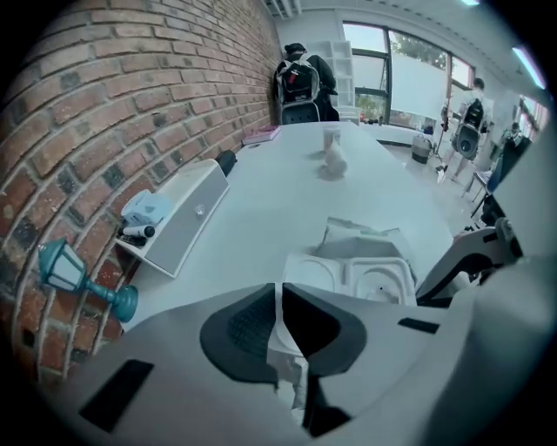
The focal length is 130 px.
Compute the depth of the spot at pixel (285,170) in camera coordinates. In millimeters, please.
I'd estimate 334 mm.

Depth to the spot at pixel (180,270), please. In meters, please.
Maybe 0.180 m.

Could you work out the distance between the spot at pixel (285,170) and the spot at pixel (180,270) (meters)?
Around 0.320 m, point to point.

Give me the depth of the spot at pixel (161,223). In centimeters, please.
Roughly 15.5 cm from the viewpoint.

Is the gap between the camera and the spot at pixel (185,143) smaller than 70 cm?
Yes.

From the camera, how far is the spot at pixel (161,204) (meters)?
The camera is 0.157 m from the spot at pixel (161,204).

